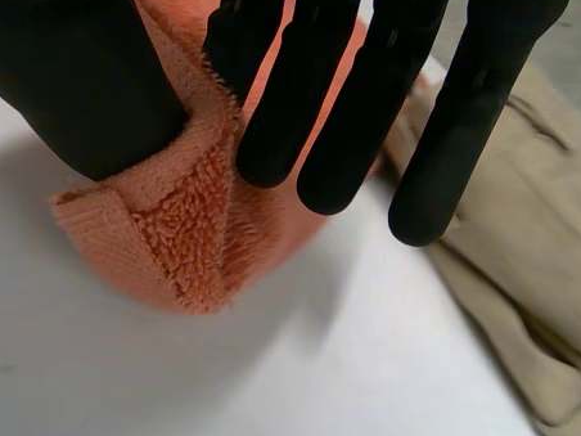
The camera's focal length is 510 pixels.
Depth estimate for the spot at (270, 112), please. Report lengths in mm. 131 millimeters
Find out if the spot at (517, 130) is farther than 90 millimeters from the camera yep
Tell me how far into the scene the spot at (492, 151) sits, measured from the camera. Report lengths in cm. 20.9 centimeters
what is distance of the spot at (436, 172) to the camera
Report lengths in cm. 11.8 centimeters
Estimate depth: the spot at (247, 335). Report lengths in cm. 14.2 centimeters
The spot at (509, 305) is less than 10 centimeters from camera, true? nope
